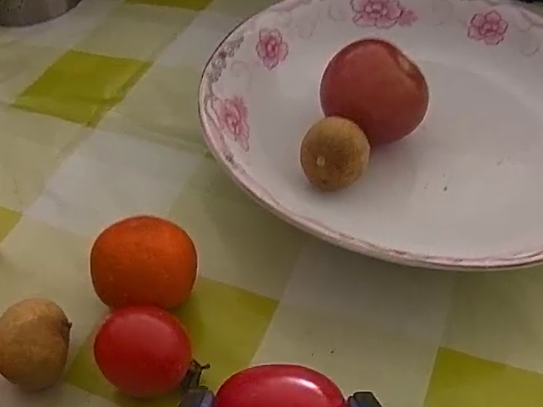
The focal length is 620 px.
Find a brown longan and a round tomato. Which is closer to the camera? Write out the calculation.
Brown longan: pixel (334, 152), depth ≈ 22.1 cm
Round tomato: pixel (140, 350), depth ≈ 17.6 cm
Depths: 17.6 < 22.1
Closer: round tomato
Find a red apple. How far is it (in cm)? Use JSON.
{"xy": [372, 91], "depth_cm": 22.5}
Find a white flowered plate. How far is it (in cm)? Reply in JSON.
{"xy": [521, 224], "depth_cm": 21.5}
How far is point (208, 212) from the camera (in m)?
0.239
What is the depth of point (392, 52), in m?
0.225
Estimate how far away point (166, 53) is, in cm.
30.8
